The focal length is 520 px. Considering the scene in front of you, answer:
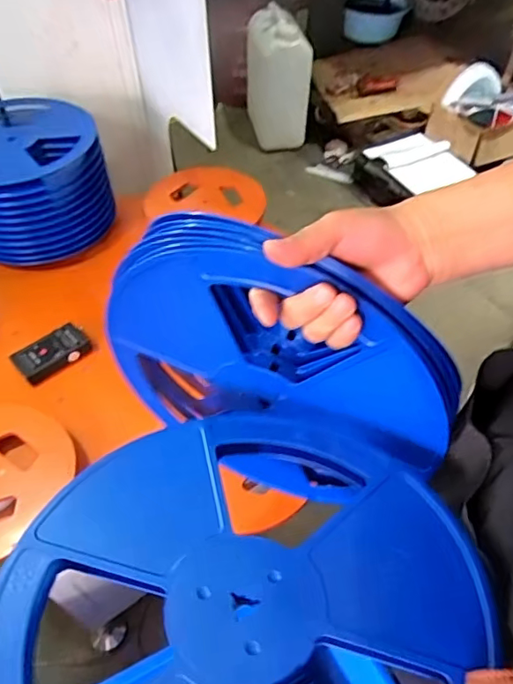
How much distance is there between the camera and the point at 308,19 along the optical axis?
2.589m

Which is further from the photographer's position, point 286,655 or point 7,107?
point 7,107

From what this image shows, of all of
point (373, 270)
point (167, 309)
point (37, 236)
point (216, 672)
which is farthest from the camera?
point (37, 236)

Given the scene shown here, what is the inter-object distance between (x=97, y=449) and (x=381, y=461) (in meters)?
0.608

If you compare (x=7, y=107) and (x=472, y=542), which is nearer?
(x=472, y=542)

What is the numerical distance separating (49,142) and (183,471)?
92.4 cm

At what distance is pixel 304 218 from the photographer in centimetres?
219.9

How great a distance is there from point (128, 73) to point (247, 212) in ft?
1.395

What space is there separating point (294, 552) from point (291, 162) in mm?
2288

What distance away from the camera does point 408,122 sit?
2358 millimetres

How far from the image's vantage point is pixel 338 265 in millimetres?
362

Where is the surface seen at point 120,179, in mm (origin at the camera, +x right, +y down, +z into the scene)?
(-386, -442, 1592)

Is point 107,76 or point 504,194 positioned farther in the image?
point 107,76

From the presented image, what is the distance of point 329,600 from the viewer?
311mm

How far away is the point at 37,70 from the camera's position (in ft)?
4.094

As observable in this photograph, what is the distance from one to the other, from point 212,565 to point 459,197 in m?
0.299

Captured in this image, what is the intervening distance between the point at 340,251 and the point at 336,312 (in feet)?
0.143

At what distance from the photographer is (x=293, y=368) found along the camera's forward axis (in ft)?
1.475

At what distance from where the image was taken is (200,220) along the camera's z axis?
1.304 feet

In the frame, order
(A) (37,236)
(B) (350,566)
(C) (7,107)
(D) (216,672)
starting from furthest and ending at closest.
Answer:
(C) (7,107)
(A) (37,236)
(B) (350,566)
(D) (216,672)

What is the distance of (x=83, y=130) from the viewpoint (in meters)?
1.133

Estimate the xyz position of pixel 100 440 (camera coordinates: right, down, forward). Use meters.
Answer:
(-0.266, 0.178, 0.882)

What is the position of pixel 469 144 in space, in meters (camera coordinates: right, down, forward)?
(0.811, -0.717, 2.085)
